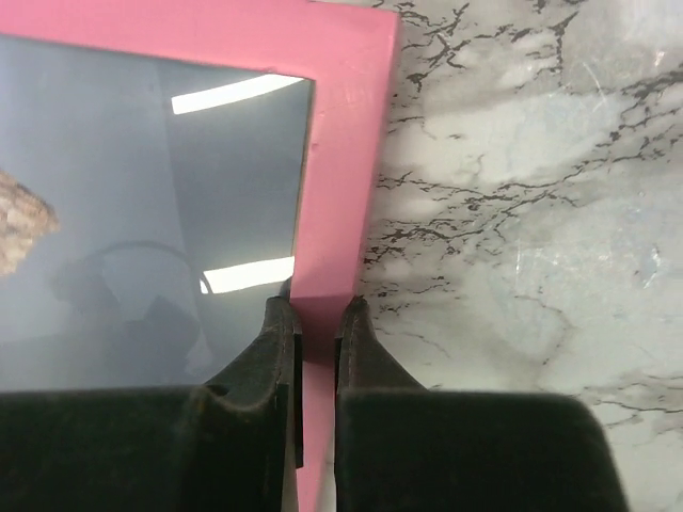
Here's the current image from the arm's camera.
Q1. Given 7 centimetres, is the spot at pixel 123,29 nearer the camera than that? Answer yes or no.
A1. No.

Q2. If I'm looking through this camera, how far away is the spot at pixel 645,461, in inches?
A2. 6.0 inches.

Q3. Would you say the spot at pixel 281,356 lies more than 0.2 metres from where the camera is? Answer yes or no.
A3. No.

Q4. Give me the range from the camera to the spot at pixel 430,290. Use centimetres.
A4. 14.9 centimetres.

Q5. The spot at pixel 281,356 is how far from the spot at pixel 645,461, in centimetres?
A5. 14.6 centimetres.

